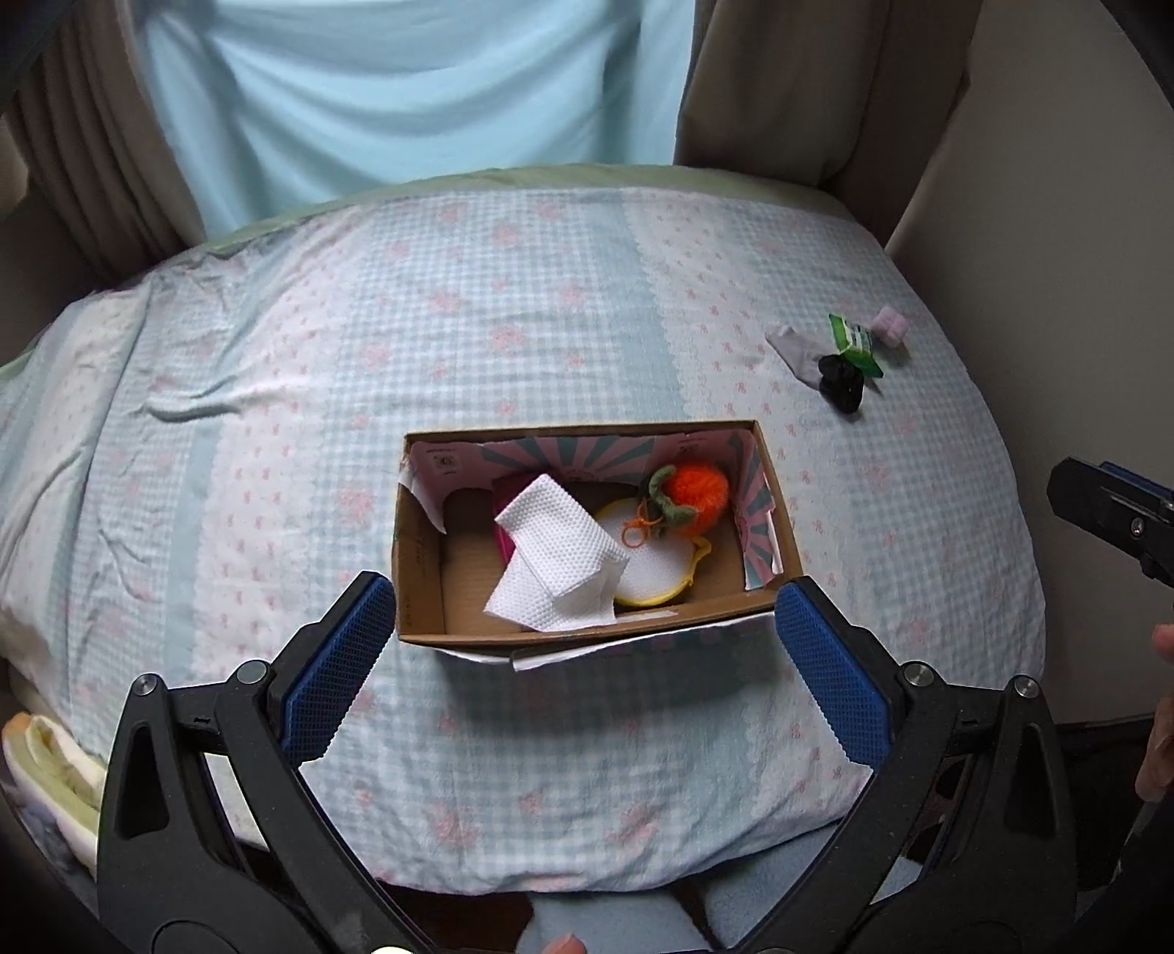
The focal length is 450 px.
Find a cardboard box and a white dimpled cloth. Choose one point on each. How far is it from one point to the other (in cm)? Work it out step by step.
Cardboard box: pixel (446, 561), depth ≈ 40.9 cm
White dimpled cloth: pixel (564, 571), depth ≈ 33.0 cm
Gap across the image ≈ 11.8 cm
Depth gap = 40.9 - 33.0 = 7.9 cm
Distance = √(gap across the image² + depth gap²) = √(11.8² + 7.9²) = 14.2 cm
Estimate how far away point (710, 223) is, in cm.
66.7
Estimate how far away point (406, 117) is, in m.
0.747
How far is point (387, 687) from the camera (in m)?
0.350
